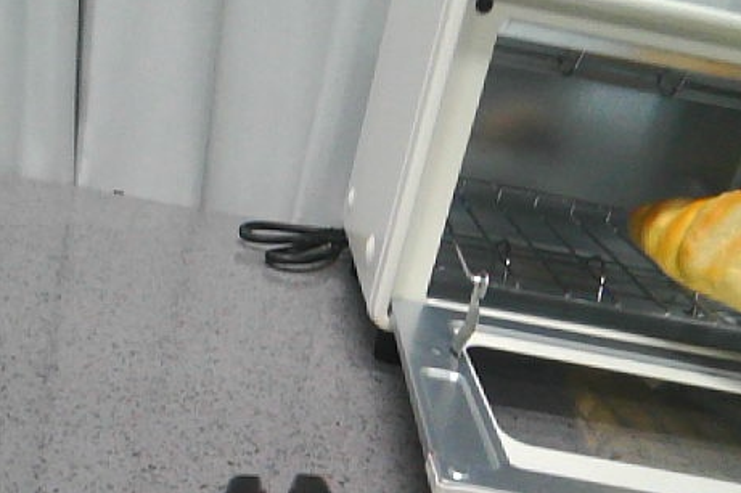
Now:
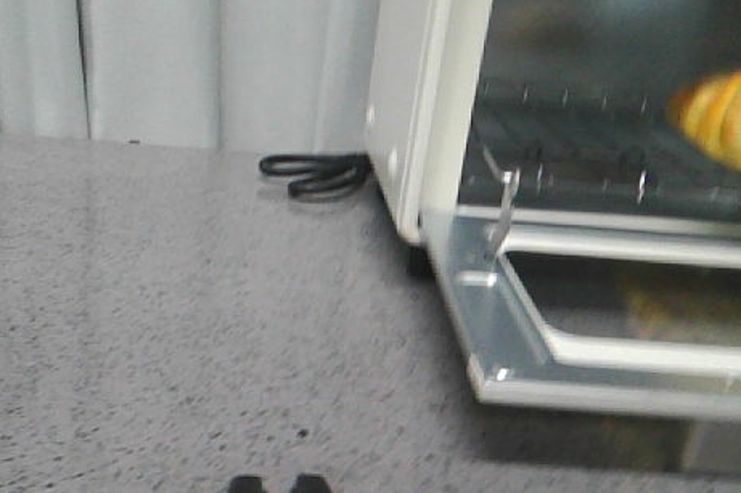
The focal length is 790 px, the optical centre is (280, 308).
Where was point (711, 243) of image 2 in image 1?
[661, 357]
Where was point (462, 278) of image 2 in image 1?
[426, 371]
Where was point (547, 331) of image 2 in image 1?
[501, 435]
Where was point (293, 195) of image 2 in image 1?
[269, 262]
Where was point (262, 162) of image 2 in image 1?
[242, 227]
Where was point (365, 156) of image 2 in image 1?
[342, 231]
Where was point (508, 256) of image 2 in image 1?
[471, 352]
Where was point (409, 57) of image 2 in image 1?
[394, 153]
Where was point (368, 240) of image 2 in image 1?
[339, 316]
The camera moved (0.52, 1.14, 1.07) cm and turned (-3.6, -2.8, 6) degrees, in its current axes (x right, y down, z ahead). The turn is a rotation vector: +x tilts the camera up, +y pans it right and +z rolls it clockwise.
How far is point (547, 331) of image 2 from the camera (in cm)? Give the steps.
In image 1: (501, 435)
Lens distortion: small
With the camera's turn undone = (501, 435) rotated by (3.6, 2.8, -6) degrees = (551, 360)
Disparity in y = 360 - 331 = 29 px
Pixels from centre = 360 - 308 = 52 px
Depth = (focal length × move down - pixels from centre × move ahead) / disparity = (790 × 1.14 - 52 × 1.07) / 29 = (900.6 - 55.64) / 29 = 844.96 / 29 = 29.1 cm
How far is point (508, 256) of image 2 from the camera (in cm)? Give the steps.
In image 1: (471, 352)
Lens distortion: small
With the camera's turn undone = (471, 352) rotated by (3.6, 2.8, -6) degrees = (513, 280)
Disparity in y = 280 - 256 = 24 px
Pixels from centre = 280 - 308 = -28 px
Depth = (focal length × move down - pixels from centre × move ahead) / disparity = (790 × 1.14 - (-28) × 1.07) / 24 = (900.6 - (-29.96)) / 24 = 930.56 / 24 = 38.8 cm
